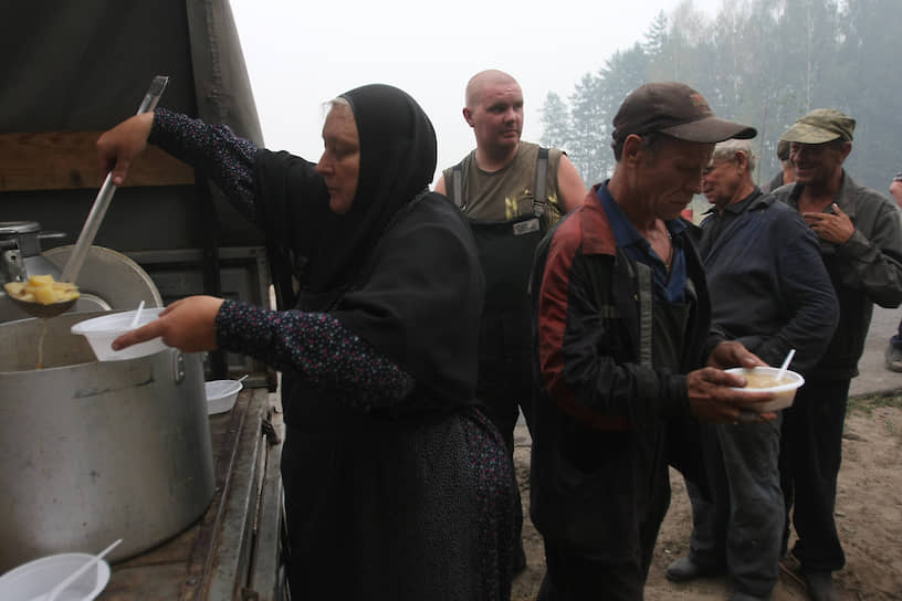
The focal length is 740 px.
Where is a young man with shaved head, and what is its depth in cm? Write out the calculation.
Pixel: (506, 242)
Opposite edges: (506, 74), (515, 569)
Size in pixels = √((515 − 506)² + (569 − 74)²) = 495 px
True size ≈ 161.5 cm
Distance from the camera = focal length × true size / size in pixels = 740 × 161.5 / 495 = 241.4 cm
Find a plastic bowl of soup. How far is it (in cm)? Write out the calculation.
Pixel: (116, 329)
Opposite edges: (72, 333), (161, 338)
Size in pixels = √((161 − 72)² + (338 − 333)²) = 89 px
True size ≈ 14.7 cm
Distance from the camera = focal length × true size / size in pixels = 740 × 14.7 / 89 = 122.2 cm
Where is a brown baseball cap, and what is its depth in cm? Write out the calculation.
Pixel: (674, 115)
Opposite edges: (620, 106), (756, 130)
Size in pixels = √((756 − 620)² + (130 − 106)²) = 138 px
True size ≈ 28.2 cm
Distance from the camera = focal length × true size / size in pixels = 740 × 28.2 / 138 = 151.2 cm
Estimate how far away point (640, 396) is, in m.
1.482
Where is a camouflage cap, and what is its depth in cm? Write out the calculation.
Pixel: (820, 127)
Opposite edges: (783, 133), (855, 122)
Size in pixels = √((855 − 783)² + (133 − 122)²) = 73 px
True size ≈ 22.6 cm
Distance from the camera = focal length × true size / size in pixels = 740 × 22.6 / 73 = 229.1 cm
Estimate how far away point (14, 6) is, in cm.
197.6
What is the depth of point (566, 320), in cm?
152.9
